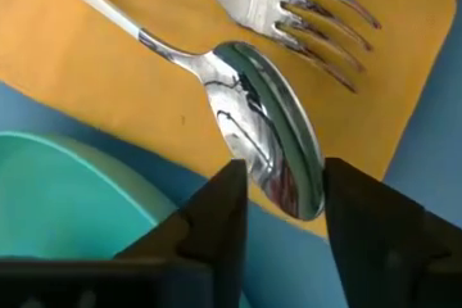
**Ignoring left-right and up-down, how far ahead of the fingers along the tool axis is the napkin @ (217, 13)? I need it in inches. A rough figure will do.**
~2 in.

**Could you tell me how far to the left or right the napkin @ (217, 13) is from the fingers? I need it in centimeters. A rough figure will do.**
2 cm to the left.

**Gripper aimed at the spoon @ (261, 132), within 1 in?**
Yes.

